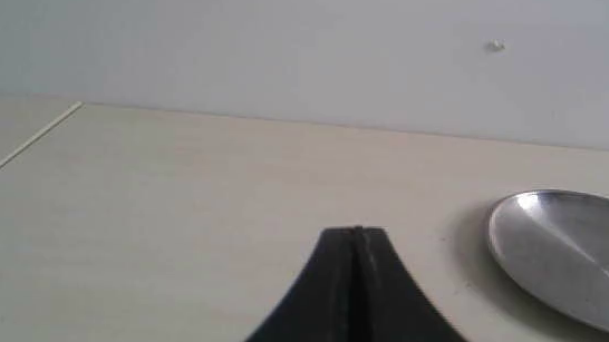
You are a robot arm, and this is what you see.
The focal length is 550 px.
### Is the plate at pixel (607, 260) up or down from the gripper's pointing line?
Down

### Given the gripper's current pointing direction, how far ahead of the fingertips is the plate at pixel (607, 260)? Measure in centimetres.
~31.3 centimetres

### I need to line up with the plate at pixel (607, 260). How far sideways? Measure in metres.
Right: 0.224 metres

